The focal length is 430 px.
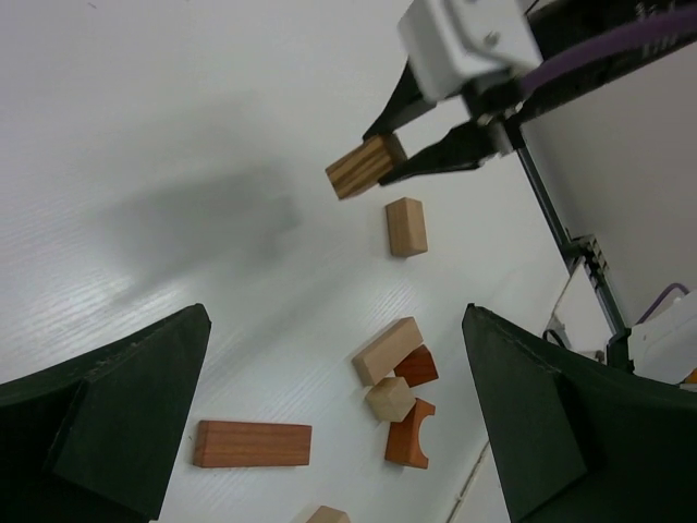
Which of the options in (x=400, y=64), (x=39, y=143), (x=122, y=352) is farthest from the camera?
(x=400, y=64)

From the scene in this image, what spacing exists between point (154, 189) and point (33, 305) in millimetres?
110

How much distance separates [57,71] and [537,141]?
91.3cm

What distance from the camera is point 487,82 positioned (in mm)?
173

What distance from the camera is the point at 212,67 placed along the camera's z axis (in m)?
0.37

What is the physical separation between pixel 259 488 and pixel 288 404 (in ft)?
0.21

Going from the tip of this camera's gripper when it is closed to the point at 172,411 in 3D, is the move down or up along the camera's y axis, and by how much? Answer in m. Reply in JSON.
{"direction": "down", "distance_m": 0.024}

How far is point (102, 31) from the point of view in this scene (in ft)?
1.02

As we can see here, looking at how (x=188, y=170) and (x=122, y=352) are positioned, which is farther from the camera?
(x=188, y=170)

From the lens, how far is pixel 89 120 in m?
0.29

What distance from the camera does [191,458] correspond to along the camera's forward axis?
0.943ft

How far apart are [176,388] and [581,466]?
0.10 m

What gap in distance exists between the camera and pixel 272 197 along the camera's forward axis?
1.256 ft

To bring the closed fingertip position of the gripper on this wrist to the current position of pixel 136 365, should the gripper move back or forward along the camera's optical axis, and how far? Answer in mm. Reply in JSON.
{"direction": "back", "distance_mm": 47}

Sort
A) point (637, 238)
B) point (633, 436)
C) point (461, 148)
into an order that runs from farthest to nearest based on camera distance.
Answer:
point (637, 238), point (461, 148), point (633, 436)

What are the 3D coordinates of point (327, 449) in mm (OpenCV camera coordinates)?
(-22, 159, 362)

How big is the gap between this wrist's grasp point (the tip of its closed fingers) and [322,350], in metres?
0.24

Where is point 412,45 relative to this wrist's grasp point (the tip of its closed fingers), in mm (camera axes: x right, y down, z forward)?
(32, -112, 33)

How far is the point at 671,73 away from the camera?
0.76 metres

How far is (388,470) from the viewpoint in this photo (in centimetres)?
40.3

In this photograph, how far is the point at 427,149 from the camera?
281 mm

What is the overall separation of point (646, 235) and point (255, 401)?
3.042 ft

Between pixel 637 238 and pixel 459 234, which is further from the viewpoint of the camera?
pixel 637 238

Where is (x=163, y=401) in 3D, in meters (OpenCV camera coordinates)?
(-0.052, 0.038, 0.116)

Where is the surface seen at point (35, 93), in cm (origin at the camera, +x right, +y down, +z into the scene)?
(-20.5, -10.9, 27.4)

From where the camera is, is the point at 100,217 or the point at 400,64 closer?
the point at 100,217

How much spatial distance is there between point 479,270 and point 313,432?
0.34 m
